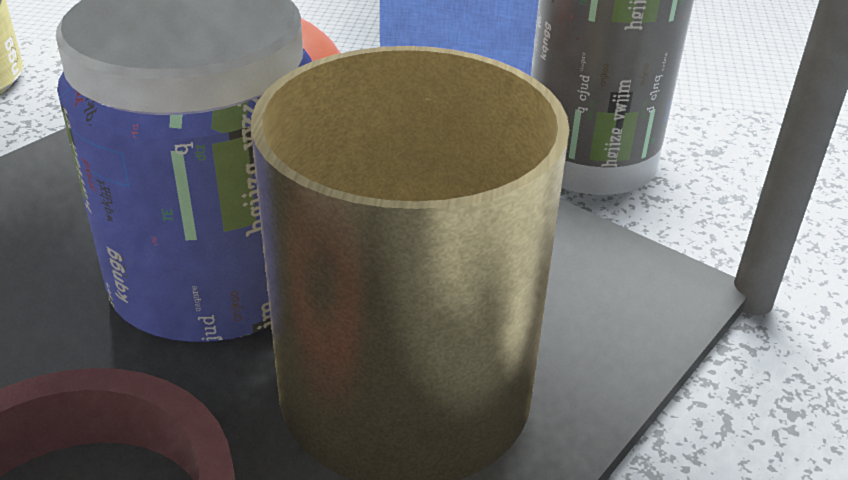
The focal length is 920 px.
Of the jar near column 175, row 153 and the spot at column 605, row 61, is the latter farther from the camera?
Yes.
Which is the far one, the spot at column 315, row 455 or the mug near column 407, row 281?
spot at column 315, row 455
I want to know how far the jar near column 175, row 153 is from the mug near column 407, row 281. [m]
0.089
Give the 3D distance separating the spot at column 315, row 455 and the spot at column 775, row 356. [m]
0.174
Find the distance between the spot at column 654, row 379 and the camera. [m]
0.319
